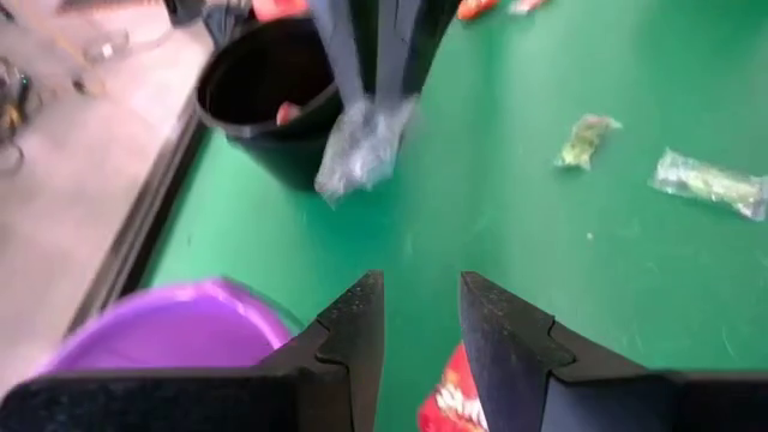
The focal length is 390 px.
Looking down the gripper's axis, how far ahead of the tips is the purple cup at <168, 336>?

roughly 0.097 m

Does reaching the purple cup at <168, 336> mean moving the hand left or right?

left

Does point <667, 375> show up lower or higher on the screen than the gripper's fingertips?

lower

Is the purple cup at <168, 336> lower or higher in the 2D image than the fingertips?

lower

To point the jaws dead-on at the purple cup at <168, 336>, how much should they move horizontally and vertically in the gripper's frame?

0.142 m to the left and 0.090 m down

